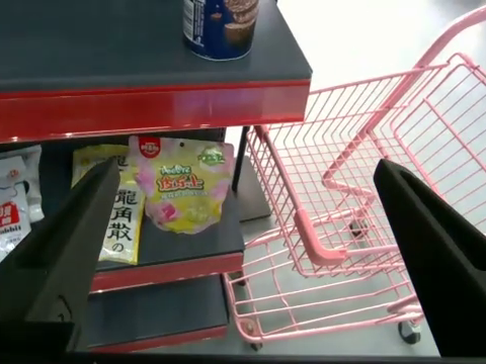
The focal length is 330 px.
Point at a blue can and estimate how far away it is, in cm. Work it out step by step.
Position in the image: (219, 20)
Edge pixels: (183, 30), (253, 30)
Apparent span = 253 - 183 = 70 px
Physical span: about 5.9 cm
Distance from the camera = focal length * physical span / apparent span = 330 * 5.9 / 70 = 27.8 cm
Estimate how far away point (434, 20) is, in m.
2.39
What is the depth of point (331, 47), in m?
2.10
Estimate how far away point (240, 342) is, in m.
1.02
